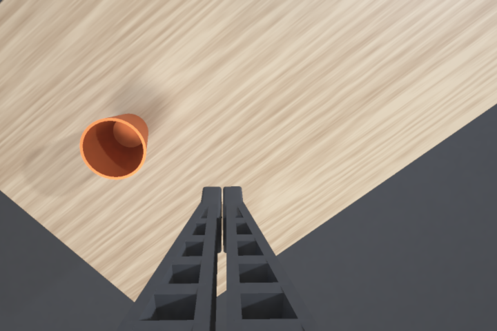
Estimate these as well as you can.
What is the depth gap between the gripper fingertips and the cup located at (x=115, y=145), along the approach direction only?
27.4 cm

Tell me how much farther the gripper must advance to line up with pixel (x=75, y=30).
29.8 cm

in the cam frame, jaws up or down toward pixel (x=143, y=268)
Down

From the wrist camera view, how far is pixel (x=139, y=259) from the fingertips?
41.3 cm

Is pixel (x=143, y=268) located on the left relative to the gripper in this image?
Yes

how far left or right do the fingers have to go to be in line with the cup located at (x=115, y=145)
Left by 15.0 cm

